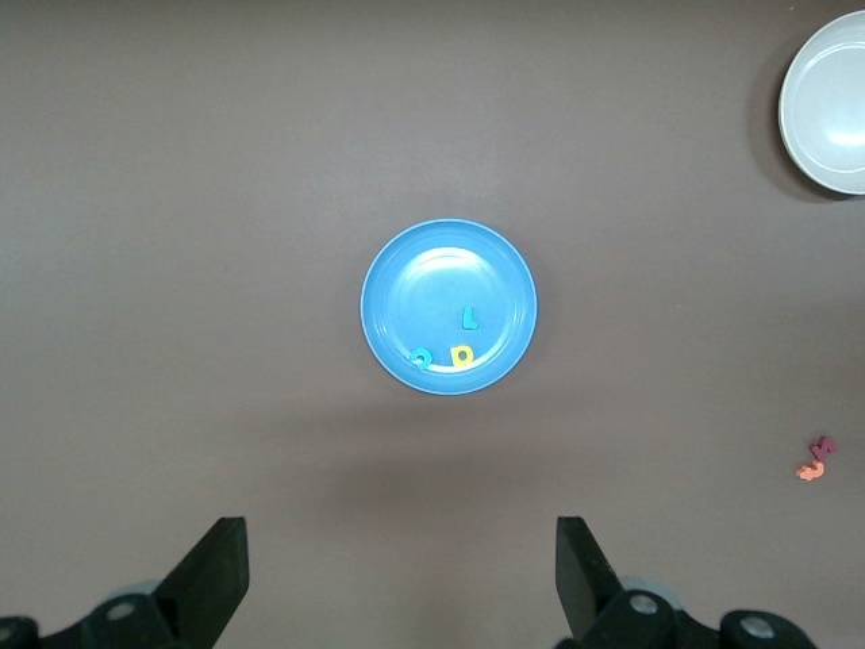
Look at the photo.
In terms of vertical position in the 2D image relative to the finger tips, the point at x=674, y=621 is further down.
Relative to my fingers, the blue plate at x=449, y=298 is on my right.
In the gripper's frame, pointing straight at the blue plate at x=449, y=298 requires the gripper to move up.
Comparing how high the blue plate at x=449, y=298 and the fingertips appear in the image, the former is higher.
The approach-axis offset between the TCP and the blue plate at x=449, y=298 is 17.5 inches.
